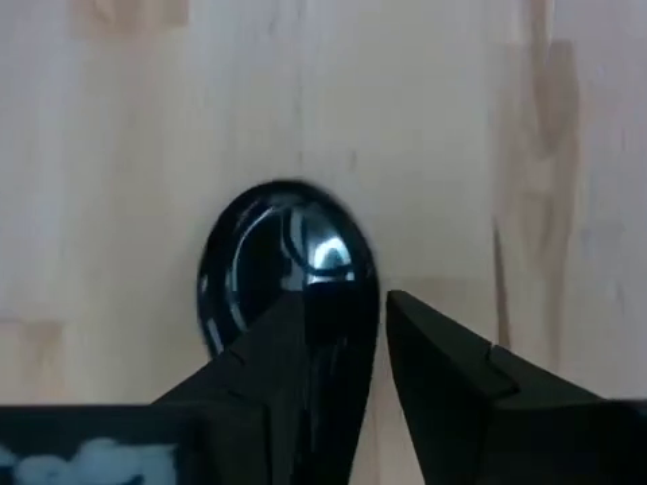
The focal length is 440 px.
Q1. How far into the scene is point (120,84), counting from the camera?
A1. 14.0 cm

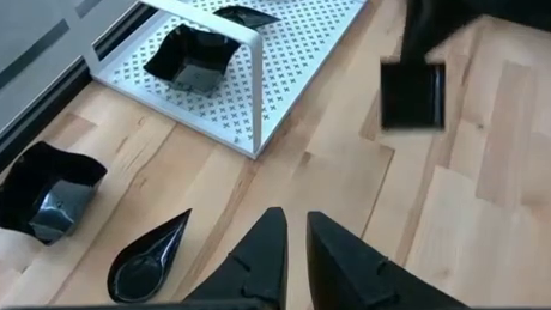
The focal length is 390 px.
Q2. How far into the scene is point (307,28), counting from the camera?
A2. 51.8 cm

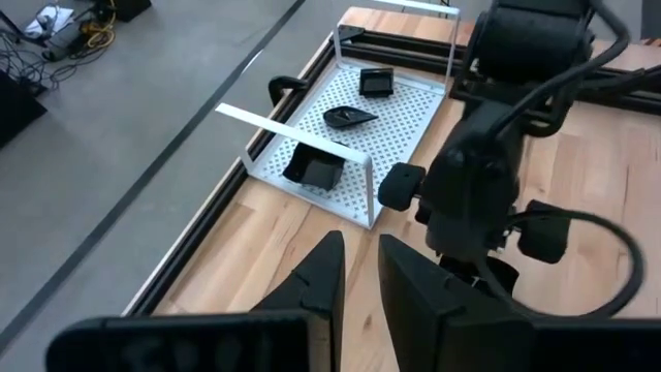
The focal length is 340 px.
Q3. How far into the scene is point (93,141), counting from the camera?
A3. 198.5 cm

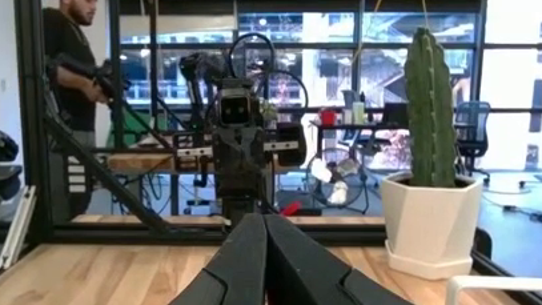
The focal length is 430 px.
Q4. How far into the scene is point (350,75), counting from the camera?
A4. 473.4 cm

